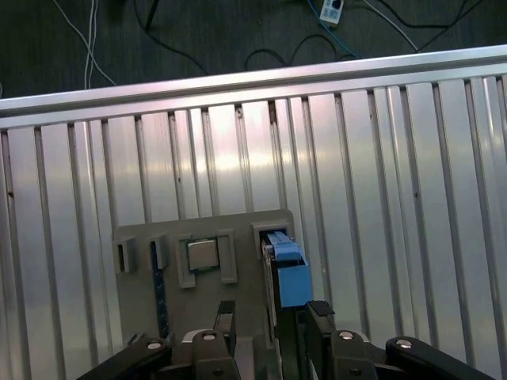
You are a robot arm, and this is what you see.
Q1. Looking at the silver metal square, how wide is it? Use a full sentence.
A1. The real-world width of the silver metal square is close to 3.1 centimeters.

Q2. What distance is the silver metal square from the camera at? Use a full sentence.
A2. The picture puts the silver metal square at a depth of 35.1 centimeters.

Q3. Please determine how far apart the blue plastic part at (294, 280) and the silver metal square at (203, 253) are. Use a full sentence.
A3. Measured in 3D, the distance from the blue plastic part at (294, 280) to the silver metal square at (203, 253) is 16.4 centimeters.

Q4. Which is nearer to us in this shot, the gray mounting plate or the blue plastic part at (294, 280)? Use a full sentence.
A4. In the depth comparison of the gray mounting plate and the blue plastic part at (294, 280), the closer one is the blue plastic part.

